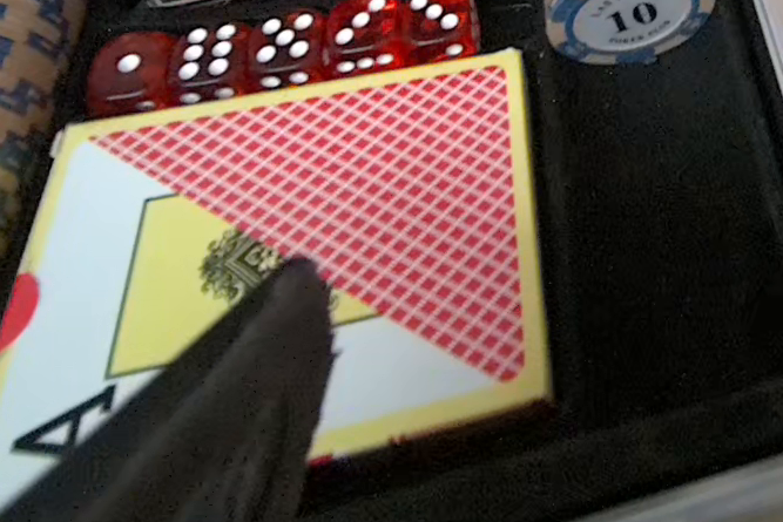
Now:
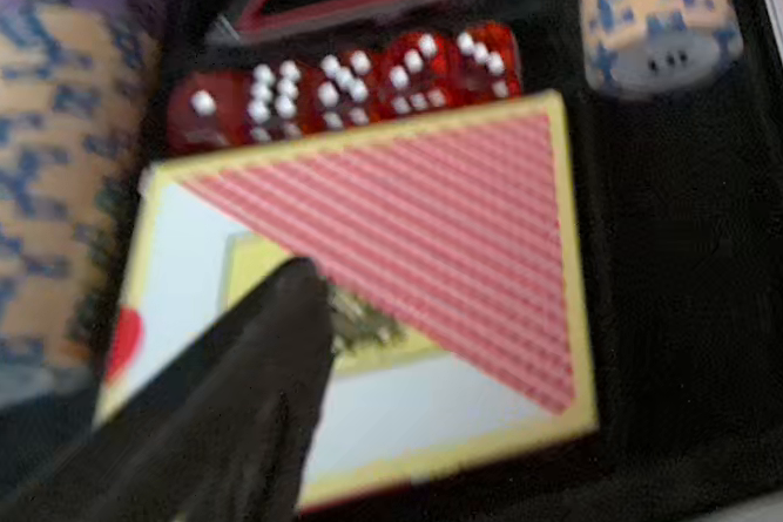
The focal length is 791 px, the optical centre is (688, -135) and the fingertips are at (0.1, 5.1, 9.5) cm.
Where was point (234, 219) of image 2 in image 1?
[154, 181]
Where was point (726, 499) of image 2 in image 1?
[695, 470]
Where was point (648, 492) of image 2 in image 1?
[607, 462]
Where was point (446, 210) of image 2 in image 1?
[389, 169]
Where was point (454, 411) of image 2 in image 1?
[388, 379]
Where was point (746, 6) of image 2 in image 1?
out of view
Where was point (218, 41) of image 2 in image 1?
[151, 4]
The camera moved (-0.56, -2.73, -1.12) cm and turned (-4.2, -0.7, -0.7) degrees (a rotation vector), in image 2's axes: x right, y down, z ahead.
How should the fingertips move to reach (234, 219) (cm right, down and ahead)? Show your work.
Match in image 1: (154, 181)
Lens distortion: small
Without the rotation = (154, 181) rotated by (4.2, 0.7, 0.7) degrees = (178, 107)
Shift in y = 107 − 219 = -112 px
Pixels from centre = 107 − (-135) = 242 px
Depth = (focal length × move down − pixels from centre × move ahead) ÷ shift = (791 × (-2.73) − 242 × (-1.12)) ÷ (-112) = (-2159.43 − (-271.04)) ÷ (-112) = -1888.39 ÷ (-112) = 16.9 cm
Right of the camera ≈ -9.8 cm
Down from the camera ≈ 7.1 cm
Offset = (right, down, depth) − fingertips = (-9.8, 7.1, 16.9) − (0.1, 5.1, 9.5) = (-9.9, 2.0, 7.4) cm
Is that point where the fingertips would close? no
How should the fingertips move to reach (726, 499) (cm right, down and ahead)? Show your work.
Match in image 1: (695, 470)
Lens distortion: small
Without the rotation = (695, 470) rotated by (4.2, 0.7, 0.7) degrees = (697, 383)
Shift in y = 383 − 499 = -116 px
Pixels from centre = 383 − (-135) = 518 px
Depth = (focal length × move down − pixels from centre × move ahead) ÷ shift = (791 × (-2.73) − 518 × (-1.12)) ÷ (-116) = (-2159.43 − (-580.16)) ÷ (-116) = -1579.27 ÷ (-116) = 13.6 cm
Right of the camera ≈ 0.6 cm
Down from the camera ≈ 10.2 cm
Offset = (right, down, depth) − fingertips = (0.6, 10.2, 13.6) − (0.1, 5.1, 9.5) = (0.5, 5.1, 4.1) cm
Is that point where the fingertips would close? no
